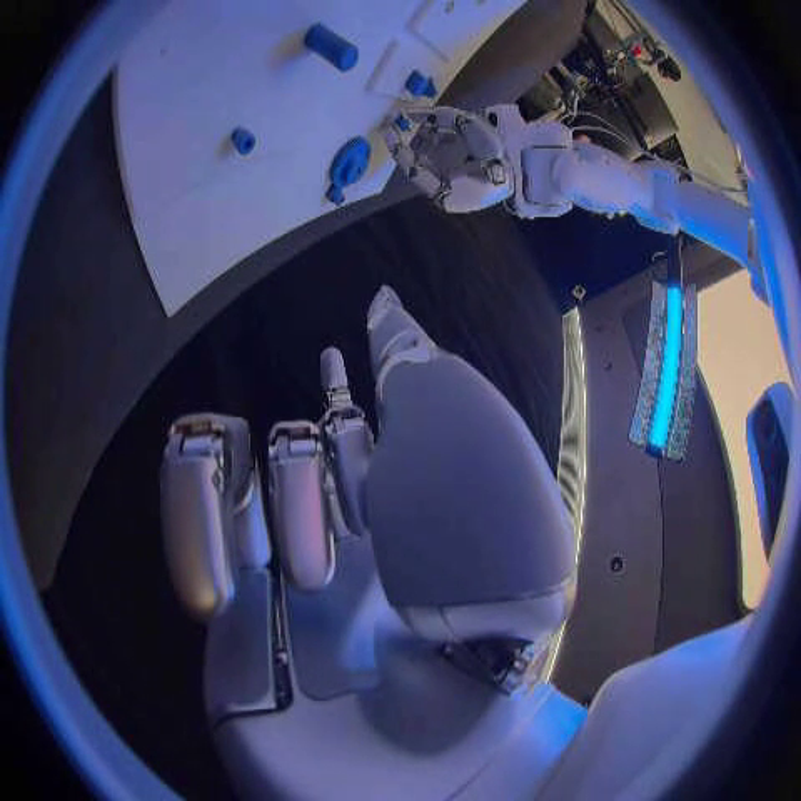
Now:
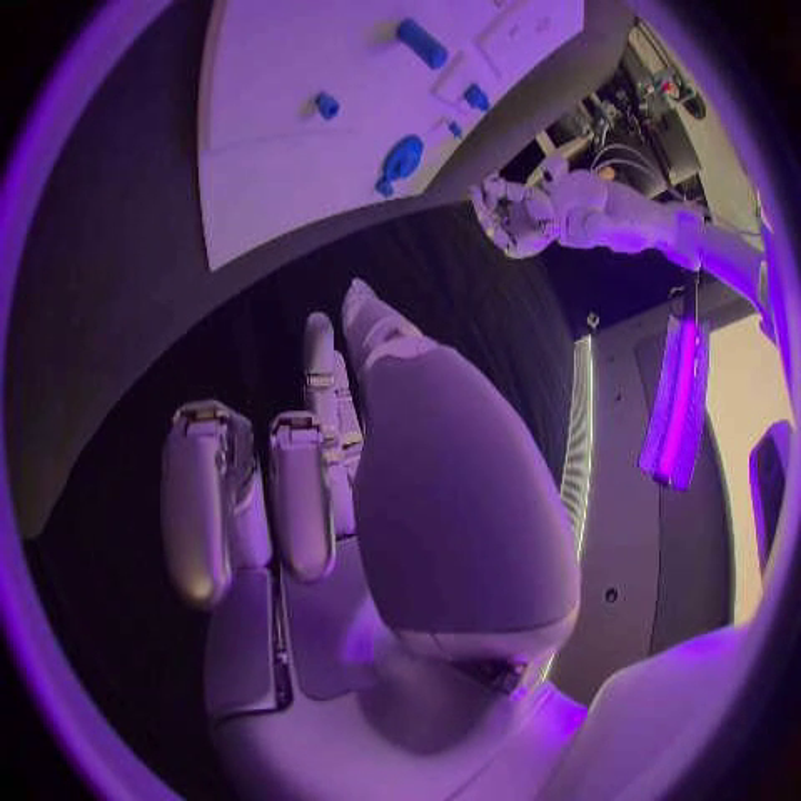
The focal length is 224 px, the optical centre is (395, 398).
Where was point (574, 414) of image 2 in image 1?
[566, 390]
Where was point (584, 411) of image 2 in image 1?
[576, 385]
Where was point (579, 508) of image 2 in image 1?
[577, 483]
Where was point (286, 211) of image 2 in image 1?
[232, 244]
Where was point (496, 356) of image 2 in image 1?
[481, 342]
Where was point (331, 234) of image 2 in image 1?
[290, 251]
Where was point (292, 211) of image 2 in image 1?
[239, 242]
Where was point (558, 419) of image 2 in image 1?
[550, 397]
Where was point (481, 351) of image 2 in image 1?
[465, 340]
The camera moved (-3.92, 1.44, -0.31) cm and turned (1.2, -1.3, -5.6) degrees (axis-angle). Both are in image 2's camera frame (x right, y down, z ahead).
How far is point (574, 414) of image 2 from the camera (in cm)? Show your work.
Same point in image 1: (566, 390)
Lens distortion: too large to triangulate
Depth: about 193.9 cm
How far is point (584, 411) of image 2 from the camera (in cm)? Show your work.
Same point in image 1: (576, 385)
Lens distortion: too large to triangulate
Depth: about 187.7 cm
